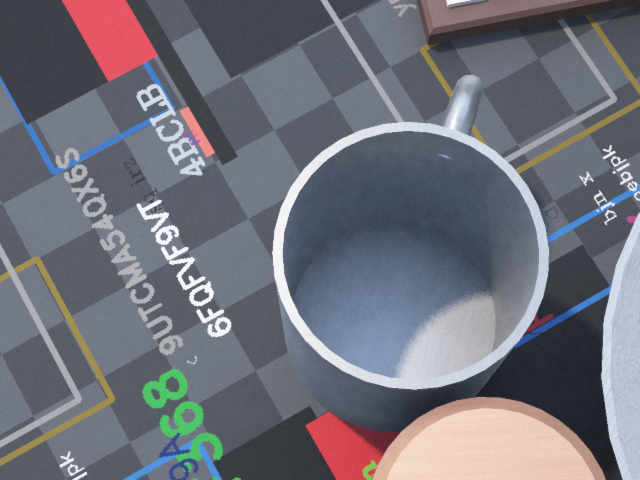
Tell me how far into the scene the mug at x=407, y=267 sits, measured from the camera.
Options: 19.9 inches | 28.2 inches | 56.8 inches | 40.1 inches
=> 19.9 inches
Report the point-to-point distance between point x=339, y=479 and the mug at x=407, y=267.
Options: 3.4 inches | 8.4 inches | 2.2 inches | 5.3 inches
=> 3.4 inches
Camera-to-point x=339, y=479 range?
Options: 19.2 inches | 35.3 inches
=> 19.2 inches
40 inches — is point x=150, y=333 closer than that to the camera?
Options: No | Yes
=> Yes
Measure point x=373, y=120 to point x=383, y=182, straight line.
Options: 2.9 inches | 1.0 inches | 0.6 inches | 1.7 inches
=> 2.9 inches
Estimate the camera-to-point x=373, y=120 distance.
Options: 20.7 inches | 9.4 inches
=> 20.7 inches
